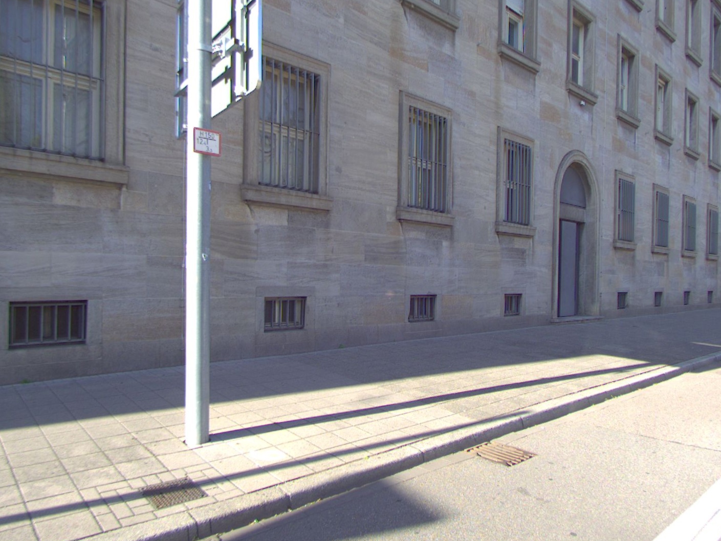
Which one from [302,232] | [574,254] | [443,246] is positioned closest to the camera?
[302,232]

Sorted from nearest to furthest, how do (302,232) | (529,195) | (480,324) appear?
(302,232) → (480,324) → (529,195)

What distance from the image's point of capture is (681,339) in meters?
11.8

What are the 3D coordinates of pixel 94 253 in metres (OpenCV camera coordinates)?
(-3.31, -0.20, 6.22)

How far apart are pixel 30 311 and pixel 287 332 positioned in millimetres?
3547

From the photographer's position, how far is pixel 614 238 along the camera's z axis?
16.4m

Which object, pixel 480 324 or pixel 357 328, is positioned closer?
pixel 357 328

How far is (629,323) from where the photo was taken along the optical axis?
14642 millimetres

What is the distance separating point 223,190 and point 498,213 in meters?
7.08

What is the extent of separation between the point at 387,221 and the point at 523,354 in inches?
132

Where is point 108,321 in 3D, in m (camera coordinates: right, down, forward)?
(-3.20, 0.62, 6.34)

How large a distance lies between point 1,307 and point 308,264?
427cm

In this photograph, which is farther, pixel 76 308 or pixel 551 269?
pixel 551 269

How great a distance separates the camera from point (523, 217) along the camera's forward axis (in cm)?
1313

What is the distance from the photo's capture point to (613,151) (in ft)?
53.8

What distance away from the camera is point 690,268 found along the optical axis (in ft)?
70.0

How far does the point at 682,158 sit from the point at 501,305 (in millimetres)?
13521

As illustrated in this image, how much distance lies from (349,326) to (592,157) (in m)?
10.1

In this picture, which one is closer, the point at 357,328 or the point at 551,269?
the point at 357,328

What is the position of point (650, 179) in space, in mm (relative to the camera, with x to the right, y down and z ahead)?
(10317, -3090, 18449)

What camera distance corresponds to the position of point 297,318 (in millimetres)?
8579

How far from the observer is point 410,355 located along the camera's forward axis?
820 cm

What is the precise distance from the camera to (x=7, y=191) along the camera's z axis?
5.63 metres
